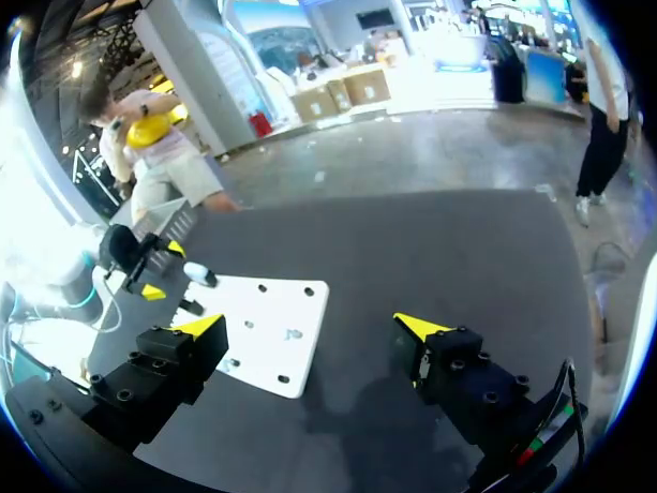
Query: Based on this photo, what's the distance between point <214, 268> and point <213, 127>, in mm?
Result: 3460 mm
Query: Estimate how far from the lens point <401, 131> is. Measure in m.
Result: 1.930 m
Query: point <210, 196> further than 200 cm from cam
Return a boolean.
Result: false
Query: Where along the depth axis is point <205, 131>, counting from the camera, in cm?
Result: 285.7 cm
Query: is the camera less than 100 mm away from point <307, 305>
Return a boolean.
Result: false
